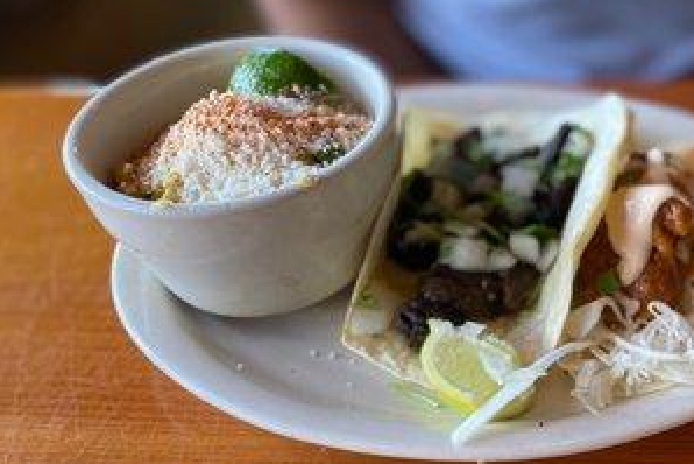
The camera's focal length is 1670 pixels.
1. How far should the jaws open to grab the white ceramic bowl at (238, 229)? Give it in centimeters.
10.6 cm
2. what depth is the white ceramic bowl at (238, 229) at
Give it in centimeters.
53.6 cm
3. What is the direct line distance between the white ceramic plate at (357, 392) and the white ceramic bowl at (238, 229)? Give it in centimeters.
6.6 cm
